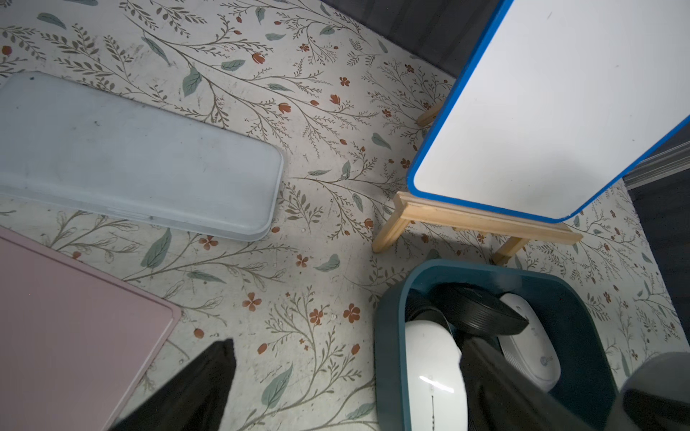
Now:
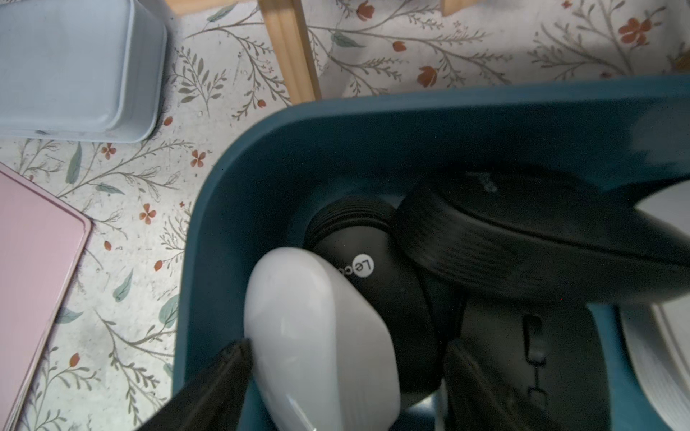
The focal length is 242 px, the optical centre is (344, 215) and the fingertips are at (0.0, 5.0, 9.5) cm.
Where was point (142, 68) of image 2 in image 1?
[277, 195]
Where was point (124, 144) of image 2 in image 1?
[229, 240]
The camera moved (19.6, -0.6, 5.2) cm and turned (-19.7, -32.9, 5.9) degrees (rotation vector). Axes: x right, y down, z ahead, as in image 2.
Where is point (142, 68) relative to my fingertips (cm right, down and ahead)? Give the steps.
Match in image 1: (277, 195)
Lens distortion: small
Without the rotation = (277, 195) rotated by (19.7, 32.9, -5.9) degrees = (415, 103)
Parallax in x = 415 - 142 = 273 px
Pixels from centre = 415 - 344 = 71 px
Depth = (focal length × move right - pixels from centre × move ahead) / parallax = (242 × 19.6 - 71 × 5.2) / 273 = (4743.2 - 369.2) / 273 = 4374 / 273 = 16.0 cm
Right of the camera ≈ -13.4 cm
Down from the camera ≈ -9.2 cm
From the fingertips = (right, down, depth) - fingertips = (-13.4, -9.2, 16.0) - (0.0, 5.0, 9.5) = (-13.4, -14.2, 6.5) cm
Would closing now pinch that exact spot? no
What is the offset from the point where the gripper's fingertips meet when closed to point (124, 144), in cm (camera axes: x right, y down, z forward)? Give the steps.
Match in image 1: (229, 240)
Lens distortion: small
Without the rotation = (229, 240) rotated by (19.7, 32.9, -5.9) degrees = (375, 159)
Parallax in x = 375 - 124 = 251 px
Pixels from centre = 375 - 344 = 31 px
Depth = (focal length × move right - pixels from centre × move ahead) / parallax = (242 × 19.6 - 31 × 5.2) / 251 = (4743.2 - 161.2) / 251 = 4582 / 251 = 18.3 cm
Right of the camera ≈ -16.7 cm
Down from the camera ≈ -5.0 cm
From the fingertips = (right, down, depth) - fingertips = (-16.7, -5.0, 18.3) - (0.0, 5.0, 9.5) = (-16.7, -10.0, 8.8) cm
Would closing now pinch that exact spot? no
